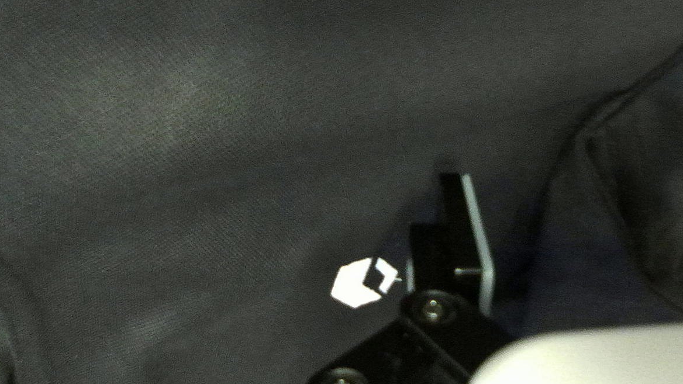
The estimated depth of the point at x=258, y=196 from the camera is 15.6 cm.
Looking through the camera, the point at x=232, y=134 is about 13.9 cm away.
Looking through the camera, the point at x=487, y=21 is about 13.1 cm away.
The distance from the point at x=258, y=196 to the point at x=463, y=196 is 5.1 cm.
